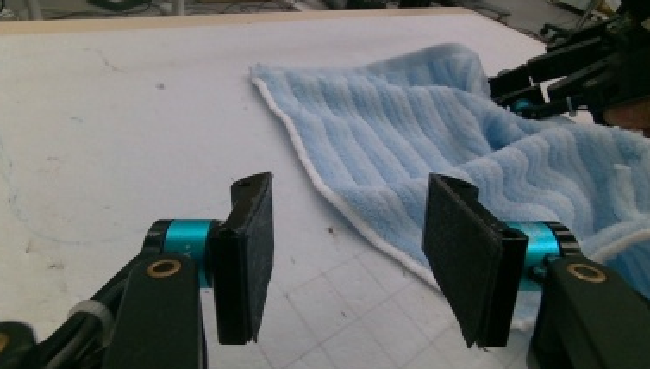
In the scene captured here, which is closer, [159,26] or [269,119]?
[269,119]

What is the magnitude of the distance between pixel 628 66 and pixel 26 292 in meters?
0.334

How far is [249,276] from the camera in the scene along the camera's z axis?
0.241 feet

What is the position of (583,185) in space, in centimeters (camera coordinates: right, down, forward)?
(14.8, 0.1, 21.7)

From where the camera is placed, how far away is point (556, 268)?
6.7 centimetres

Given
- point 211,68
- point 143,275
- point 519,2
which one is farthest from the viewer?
point 519,2

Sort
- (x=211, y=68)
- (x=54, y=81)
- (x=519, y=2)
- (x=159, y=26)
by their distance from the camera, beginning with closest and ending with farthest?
1. (x=54, y=81)
2. (x=211, y=68)
3. (x=159, y=26)
4. (x=519, y=2)

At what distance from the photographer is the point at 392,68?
12.17 inches

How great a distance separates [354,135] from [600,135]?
14.1cm

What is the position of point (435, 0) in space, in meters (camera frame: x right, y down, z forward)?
(0.905, -1.512, 3.102)

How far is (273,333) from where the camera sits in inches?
5.45

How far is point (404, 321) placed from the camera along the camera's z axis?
154 mm

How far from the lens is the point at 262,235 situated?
8.7 centimetres

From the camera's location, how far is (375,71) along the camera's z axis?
30.7 cm

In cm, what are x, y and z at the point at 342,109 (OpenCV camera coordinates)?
(1.2, -5.2, 26.1)

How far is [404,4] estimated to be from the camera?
1414mm

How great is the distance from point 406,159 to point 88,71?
8.46 inches

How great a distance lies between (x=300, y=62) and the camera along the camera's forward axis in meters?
0.320

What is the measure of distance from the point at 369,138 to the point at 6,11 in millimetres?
1859

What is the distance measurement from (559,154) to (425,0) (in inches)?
53.08

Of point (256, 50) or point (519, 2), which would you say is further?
point (519, 2)

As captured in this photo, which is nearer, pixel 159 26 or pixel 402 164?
pixel 402 164

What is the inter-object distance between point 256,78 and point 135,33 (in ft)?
0.371
